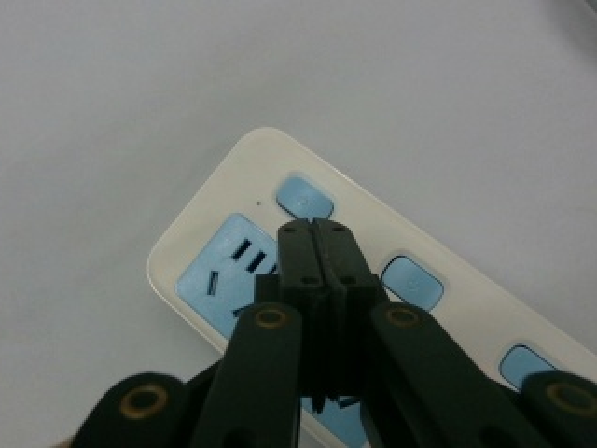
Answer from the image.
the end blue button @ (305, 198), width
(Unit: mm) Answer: 12 mm
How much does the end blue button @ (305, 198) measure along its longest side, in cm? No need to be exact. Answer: 2 cm
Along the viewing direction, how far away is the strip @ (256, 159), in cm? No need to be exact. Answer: 14 cm
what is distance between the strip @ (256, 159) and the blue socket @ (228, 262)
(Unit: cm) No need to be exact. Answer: 4 cm
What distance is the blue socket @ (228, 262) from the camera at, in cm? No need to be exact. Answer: 13 cm
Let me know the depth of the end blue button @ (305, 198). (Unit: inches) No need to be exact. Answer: 5 in
